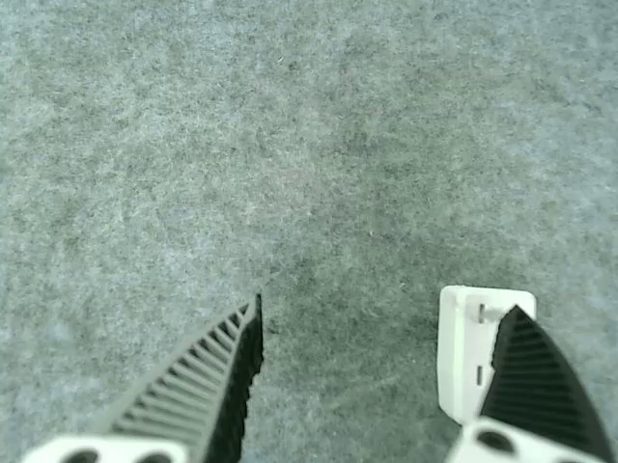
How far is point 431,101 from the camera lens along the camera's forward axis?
0.183 meters

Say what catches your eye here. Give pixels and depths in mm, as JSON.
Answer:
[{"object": "outlet block", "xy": [468, 353], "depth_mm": 144}]

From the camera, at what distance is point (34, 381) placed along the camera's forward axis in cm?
15.3

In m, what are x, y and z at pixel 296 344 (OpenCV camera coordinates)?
(-0.001, 0.043, 0.159)

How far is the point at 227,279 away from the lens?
16.4 centimetres

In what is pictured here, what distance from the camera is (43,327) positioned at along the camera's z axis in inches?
6.21

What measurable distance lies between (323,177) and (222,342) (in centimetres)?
9.0

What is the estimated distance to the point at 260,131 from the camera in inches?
7.01

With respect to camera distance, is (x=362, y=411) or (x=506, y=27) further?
(x=506, y=27)

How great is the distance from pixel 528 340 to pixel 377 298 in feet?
0.215

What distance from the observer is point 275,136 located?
178 millimetres

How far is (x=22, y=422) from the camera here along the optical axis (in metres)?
0.150

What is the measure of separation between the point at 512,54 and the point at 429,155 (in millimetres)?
60

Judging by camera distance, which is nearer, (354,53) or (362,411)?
(362,411)

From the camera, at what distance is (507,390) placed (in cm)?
8.8

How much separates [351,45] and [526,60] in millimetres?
75

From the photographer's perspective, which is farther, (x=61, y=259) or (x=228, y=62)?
(x=228, y=62)

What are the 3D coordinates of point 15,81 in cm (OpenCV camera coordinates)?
(-11.6, -6.0, 17.9)
